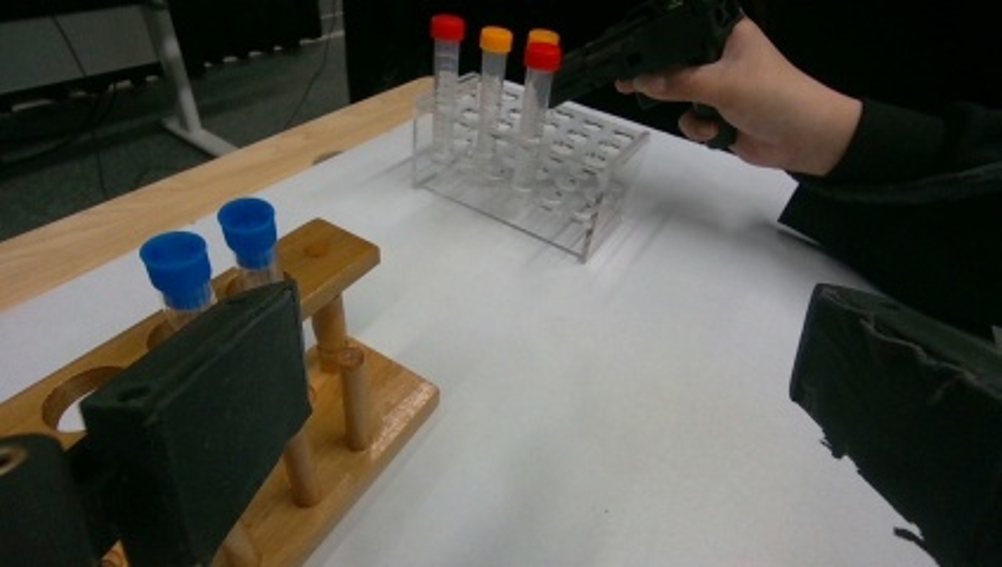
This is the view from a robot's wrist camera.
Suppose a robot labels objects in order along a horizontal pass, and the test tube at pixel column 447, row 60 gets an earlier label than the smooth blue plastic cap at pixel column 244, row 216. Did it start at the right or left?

Right.

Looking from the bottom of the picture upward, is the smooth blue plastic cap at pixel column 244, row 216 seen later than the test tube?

No.

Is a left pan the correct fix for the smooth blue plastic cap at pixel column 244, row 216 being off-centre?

Yes.

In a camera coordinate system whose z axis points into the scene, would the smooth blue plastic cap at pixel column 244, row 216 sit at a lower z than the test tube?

Yes.

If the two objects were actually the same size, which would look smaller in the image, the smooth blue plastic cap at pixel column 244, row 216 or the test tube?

The test tube.

